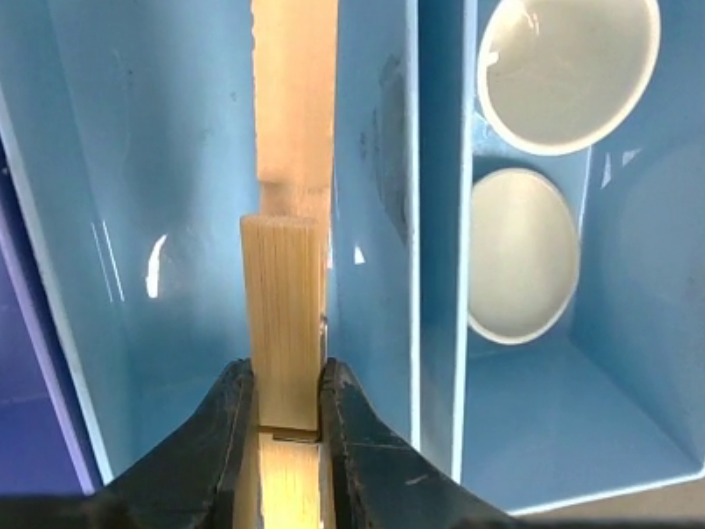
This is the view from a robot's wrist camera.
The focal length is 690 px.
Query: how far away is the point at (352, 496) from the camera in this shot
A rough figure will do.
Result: 0.08 m
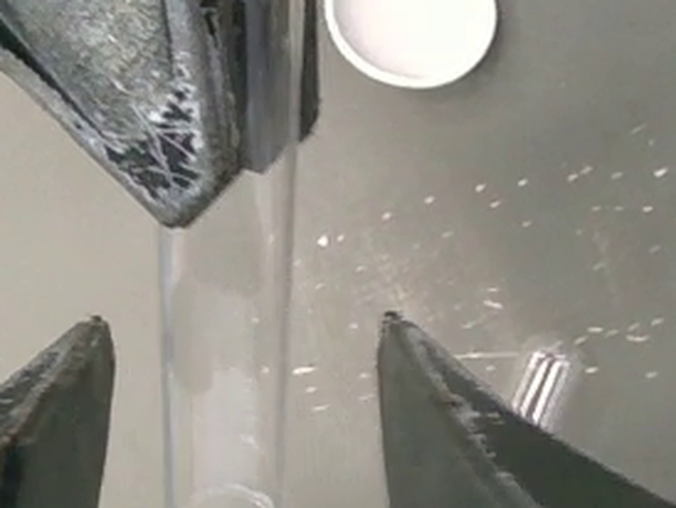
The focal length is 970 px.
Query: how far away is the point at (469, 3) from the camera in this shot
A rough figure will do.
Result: 0.30 m
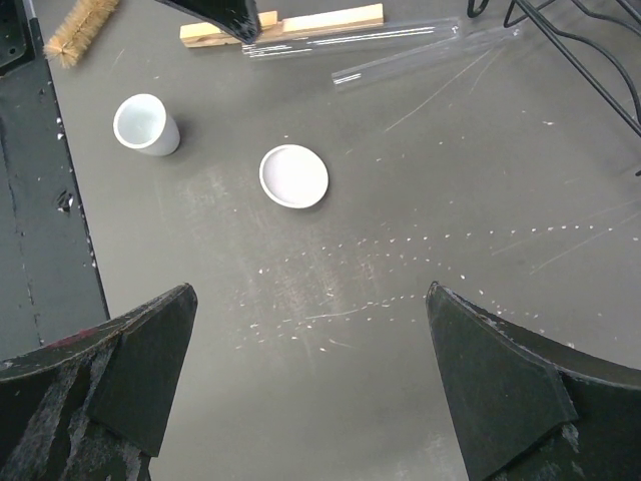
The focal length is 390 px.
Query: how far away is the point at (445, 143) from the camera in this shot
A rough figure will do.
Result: 0.30 m
